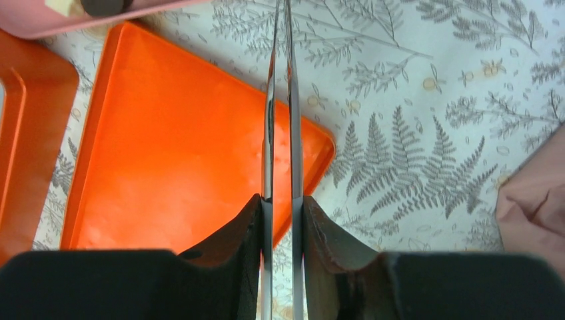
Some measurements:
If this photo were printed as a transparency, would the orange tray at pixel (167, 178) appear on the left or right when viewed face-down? Right
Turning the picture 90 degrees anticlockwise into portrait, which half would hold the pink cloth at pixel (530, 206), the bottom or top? Top
